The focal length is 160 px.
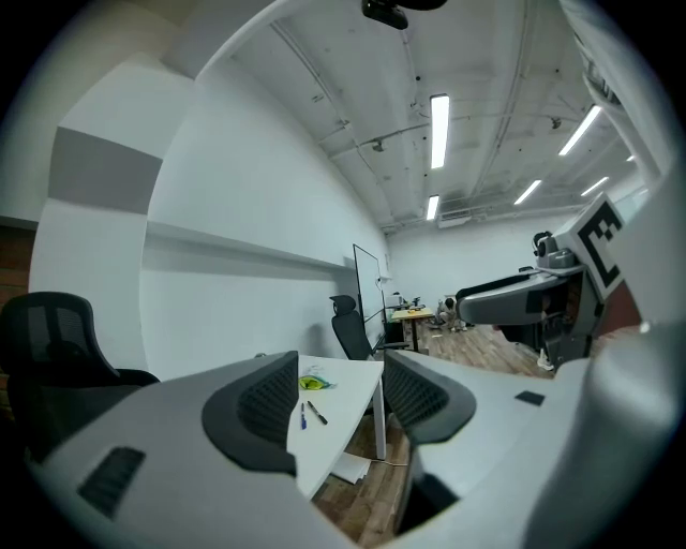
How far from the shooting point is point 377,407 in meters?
0.731

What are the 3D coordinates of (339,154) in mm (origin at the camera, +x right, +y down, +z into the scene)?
(-43, -1610, 1930)

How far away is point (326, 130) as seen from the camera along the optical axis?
1.555 m

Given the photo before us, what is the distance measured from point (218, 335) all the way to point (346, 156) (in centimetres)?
256.3

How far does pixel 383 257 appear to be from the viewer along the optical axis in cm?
423.7

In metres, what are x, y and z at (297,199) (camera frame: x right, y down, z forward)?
(-0.357, -0.577, 1.199)

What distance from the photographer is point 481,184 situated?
2.867 metres

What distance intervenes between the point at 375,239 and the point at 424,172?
6.012ft

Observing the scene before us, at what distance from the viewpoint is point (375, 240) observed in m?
3.791

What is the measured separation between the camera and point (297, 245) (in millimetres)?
1120

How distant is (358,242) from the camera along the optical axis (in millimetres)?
2478

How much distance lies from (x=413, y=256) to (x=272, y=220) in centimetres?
472.9

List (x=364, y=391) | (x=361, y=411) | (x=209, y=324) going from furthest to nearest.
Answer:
(x=209, y=324) → (x=364, y=391) → (x=361, y=411)

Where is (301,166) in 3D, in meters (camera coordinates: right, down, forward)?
(-0.381, -0.993, 1.337)

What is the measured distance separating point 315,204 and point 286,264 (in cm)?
66.8

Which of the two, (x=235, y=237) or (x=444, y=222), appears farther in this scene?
(x=444, y=222)

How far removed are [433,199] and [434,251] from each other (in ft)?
6.560

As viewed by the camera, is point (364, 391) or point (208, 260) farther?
point (208, 260)

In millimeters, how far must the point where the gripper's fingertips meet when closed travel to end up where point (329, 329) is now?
1588

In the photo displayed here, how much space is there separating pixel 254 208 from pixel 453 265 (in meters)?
5.169

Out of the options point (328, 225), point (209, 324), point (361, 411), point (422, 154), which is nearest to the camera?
point (361, 411)

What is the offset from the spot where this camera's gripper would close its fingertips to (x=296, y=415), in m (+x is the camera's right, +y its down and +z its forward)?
(-0.165, 0.437, 0.325)

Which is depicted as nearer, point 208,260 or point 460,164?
point 208,260

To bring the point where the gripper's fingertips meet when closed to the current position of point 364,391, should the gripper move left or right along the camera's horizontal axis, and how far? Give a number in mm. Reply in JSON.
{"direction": "right", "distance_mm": 82}

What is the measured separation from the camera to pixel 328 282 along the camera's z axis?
68.76 inches

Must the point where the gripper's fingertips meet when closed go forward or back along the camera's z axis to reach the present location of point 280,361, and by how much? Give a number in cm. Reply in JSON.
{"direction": "back", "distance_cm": 3.0}

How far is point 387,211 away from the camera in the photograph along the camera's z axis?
3917mm
